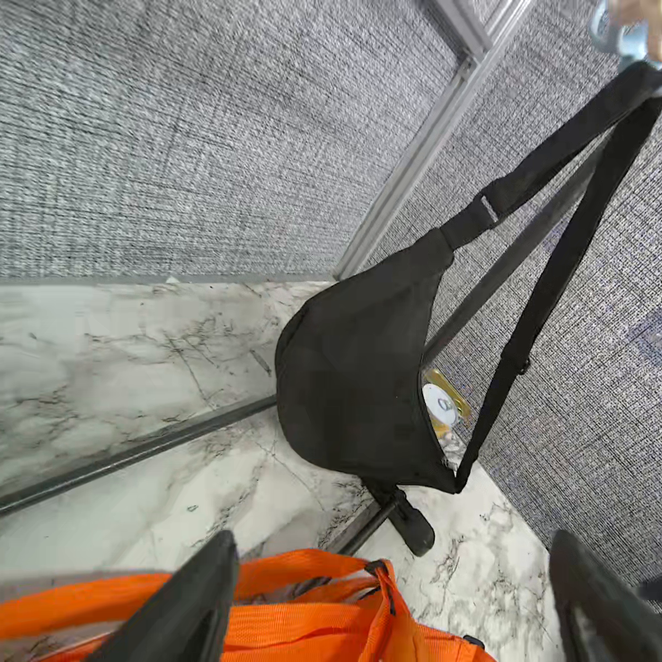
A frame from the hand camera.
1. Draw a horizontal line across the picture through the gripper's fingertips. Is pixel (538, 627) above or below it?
below
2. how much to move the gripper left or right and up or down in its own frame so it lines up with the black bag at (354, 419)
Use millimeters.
28 millimeters left and 117 millimeters down
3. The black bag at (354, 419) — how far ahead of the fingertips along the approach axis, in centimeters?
19.5 centimeters
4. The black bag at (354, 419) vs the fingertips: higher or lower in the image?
higher
